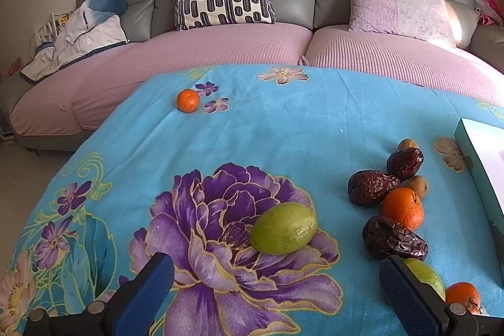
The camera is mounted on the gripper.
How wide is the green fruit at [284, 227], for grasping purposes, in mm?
37 mm
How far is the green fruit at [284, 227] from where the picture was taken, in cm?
17 cm
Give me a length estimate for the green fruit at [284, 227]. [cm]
5 cm
